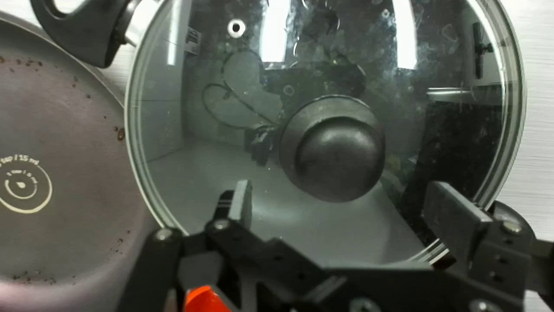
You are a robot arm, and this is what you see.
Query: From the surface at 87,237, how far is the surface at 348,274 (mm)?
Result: Roughly 341 mm.
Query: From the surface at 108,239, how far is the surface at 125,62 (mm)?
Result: Roughly 188 mm.
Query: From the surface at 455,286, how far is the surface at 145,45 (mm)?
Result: Roughly 194 mm.
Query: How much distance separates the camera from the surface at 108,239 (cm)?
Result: Roughly 34.4 cm.
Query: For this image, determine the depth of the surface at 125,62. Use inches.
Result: Maybe 11.8 in.
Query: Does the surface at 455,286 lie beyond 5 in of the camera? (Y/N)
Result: N
